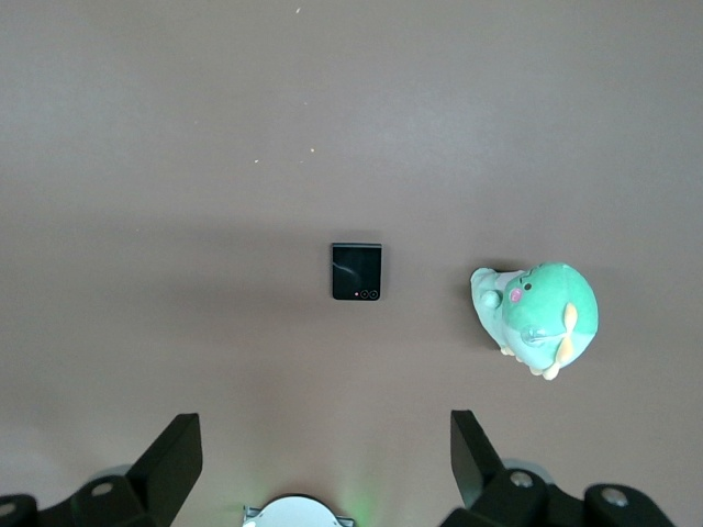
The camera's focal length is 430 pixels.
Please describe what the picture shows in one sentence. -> A small, dark, glossy device with camera lenses and a turquoise plush toy lie on a plain greyish surface, with black gripper parts visible along the bottom edge.
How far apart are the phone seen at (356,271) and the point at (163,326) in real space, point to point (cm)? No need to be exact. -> 31
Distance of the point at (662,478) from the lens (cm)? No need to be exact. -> 69
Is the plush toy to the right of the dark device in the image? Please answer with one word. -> Yes
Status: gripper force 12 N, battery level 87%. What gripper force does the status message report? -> 12 N
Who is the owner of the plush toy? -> The photo cannot show who owns the plush toy.
